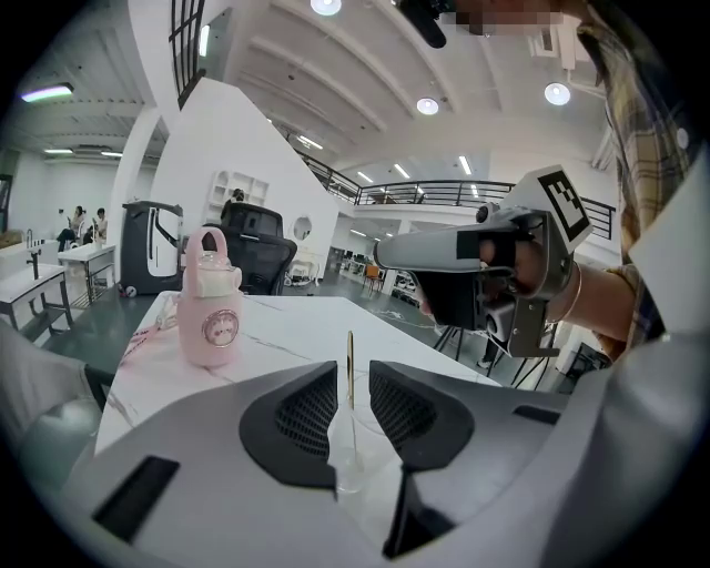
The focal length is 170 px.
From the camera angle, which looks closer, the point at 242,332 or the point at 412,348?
the point at 242,332

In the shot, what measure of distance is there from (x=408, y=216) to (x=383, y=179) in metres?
3.066

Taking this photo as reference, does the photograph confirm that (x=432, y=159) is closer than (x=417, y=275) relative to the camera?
No

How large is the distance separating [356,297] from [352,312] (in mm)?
3126

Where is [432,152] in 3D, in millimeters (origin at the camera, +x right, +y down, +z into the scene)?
(2332, -3879, 3994)

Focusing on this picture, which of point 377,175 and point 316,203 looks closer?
point 316,203

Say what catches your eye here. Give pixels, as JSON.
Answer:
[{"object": "thin gold spoon", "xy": [351, 372]}, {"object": "clear cup", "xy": [352, 472]}]

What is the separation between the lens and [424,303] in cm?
16.0

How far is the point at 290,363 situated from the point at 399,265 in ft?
0.895

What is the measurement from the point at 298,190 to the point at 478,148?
4924 mm

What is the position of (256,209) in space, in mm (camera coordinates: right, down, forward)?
(-474, -359, 716)

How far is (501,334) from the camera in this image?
113 millimetres

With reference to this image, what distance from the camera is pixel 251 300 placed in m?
0.484

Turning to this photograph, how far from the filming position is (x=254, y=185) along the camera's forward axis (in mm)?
2481

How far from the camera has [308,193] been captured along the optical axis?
3368 millimetres

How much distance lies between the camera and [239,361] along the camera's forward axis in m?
0.238

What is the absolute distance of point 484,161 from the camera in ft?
11.829

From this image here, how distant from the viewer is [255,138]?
2.213m
